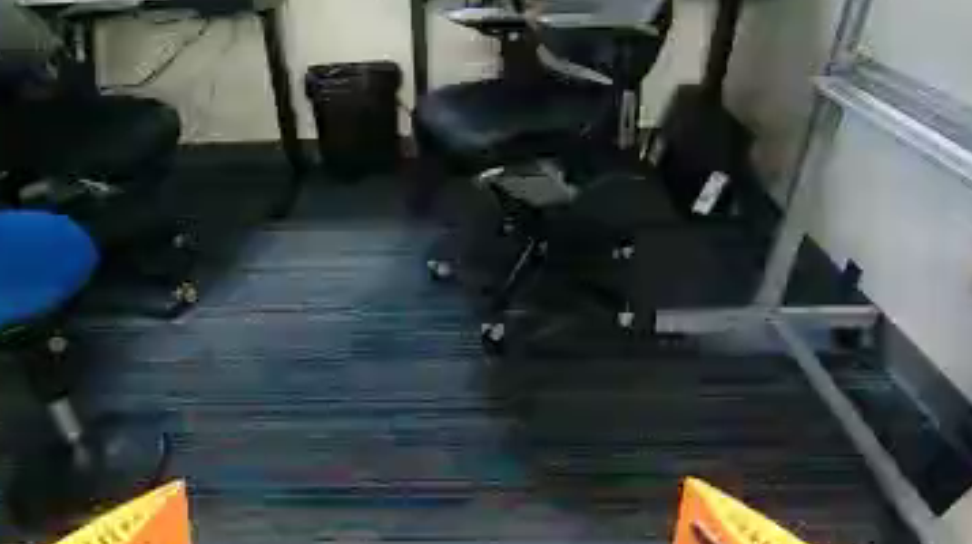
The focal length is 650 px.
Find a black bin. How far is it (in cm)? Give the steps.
Pixel: (355, 99)
Edge pixels: (316, 122), (395, 118)
Apparent span = √((395 − 316)² + (122 − 118)²) = 79 px
Actual span ≈ 30.9 cm
Depth = focal length × actual span ÷ apparent span = 650 × 30.9 ÷ 79 = 254.2 cm
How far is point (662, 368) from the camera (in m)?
1.57
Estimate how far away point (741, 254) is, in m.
2.00
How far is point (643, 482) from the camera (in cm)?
129.6
